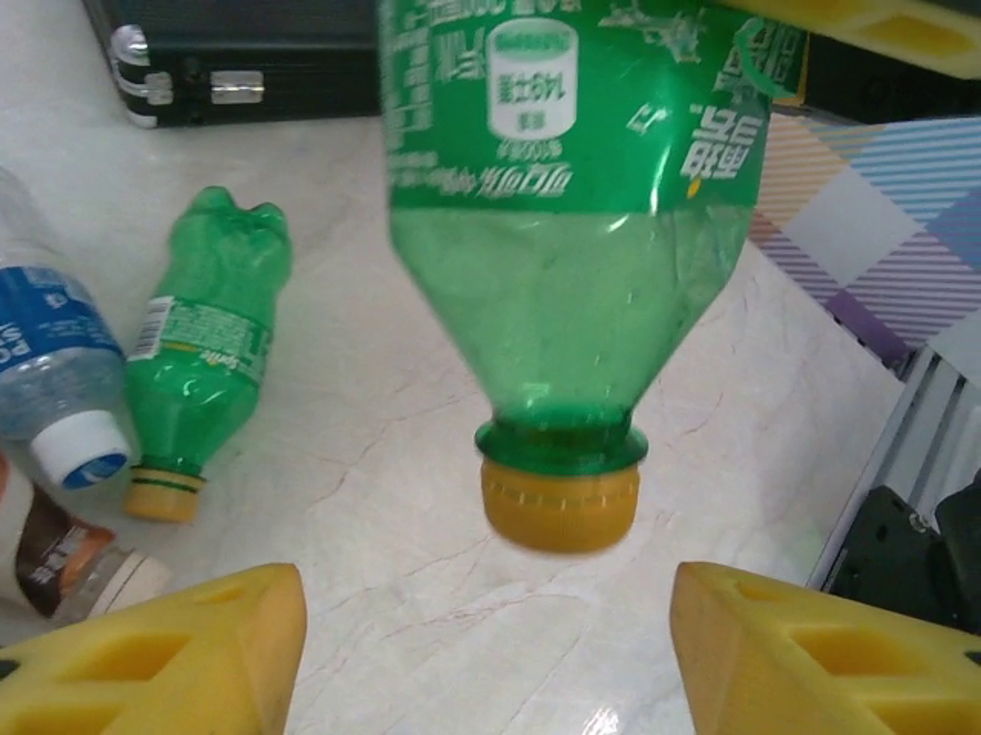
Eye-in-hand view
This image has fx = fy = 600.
Q1. Which direction, right or left, takes the gripper closer to the green bottle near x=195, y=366?
A1. left

Q2. In the picture, do the jaws of the gripper sit to the left or to the right of the blue label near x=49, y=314?
A2. right

Q3. Will the fingertips go beyond the green bottle if the gripper is pushed forward 3.7 inches?
A3. no

